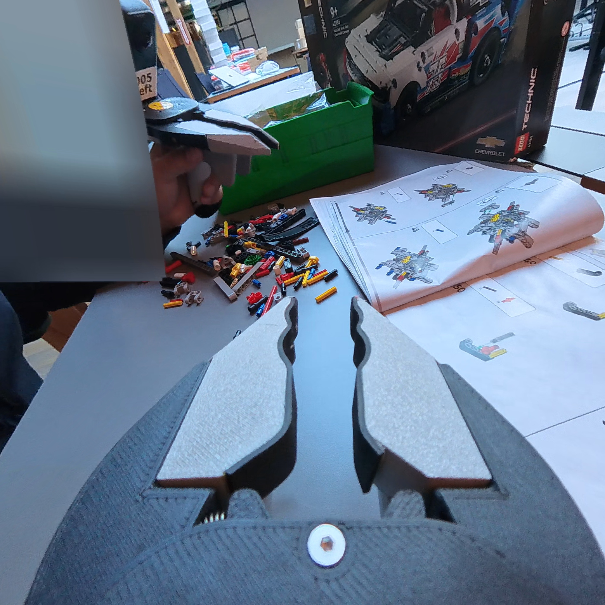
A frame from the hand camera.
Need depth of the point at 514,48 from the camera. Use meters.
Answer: 0.341 meters.
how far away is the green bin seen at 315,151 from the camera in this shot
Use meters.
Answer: 0.496 meters.
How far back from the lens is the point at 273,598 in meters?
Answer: 0.041 meters.
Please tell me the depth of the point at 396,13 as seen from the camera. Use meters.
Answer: 0.466 meters.
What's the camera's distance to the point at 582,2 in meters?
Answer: 3.326 meters.
